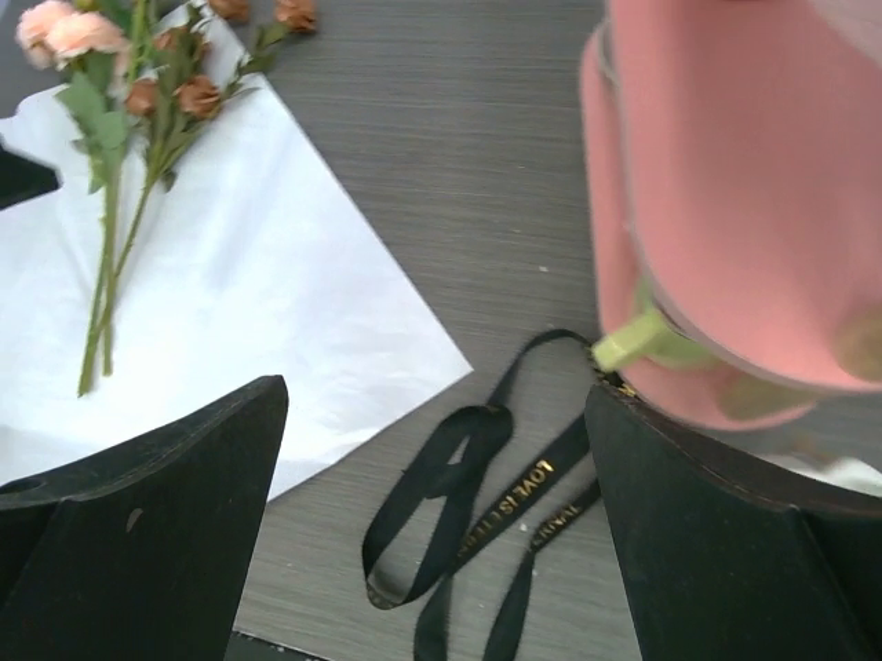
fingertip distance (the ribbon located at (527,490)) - 11.5 inches
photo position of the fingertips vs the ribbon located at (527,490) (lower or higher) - higher
